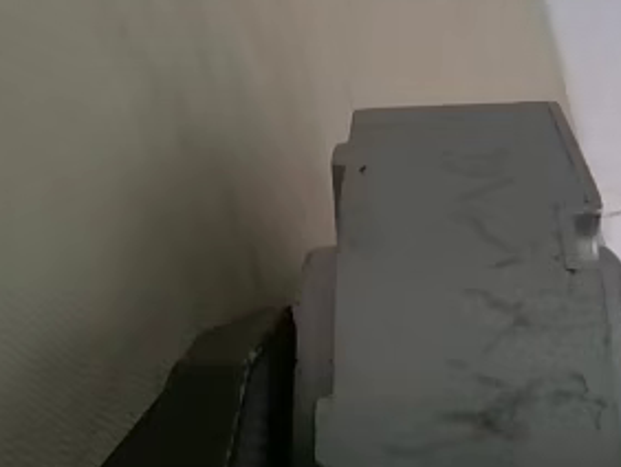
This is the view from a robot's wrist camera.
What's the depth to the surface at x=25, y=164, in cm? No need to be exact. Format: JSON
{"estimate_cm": 10}

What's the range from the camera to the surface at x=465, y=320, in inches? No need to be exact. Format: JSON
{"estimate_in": 3}

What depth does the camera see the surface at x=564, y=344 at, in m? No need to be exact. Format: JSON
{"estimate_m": 0.08}

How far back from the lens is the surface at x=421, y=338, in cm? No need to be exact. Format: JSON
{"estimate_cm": 8}

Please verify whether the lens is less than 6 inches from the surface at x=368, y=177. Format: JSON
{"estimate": true}

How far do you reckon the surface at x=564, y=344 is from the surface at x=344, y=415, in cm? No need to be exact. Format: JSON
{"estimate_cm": 2}

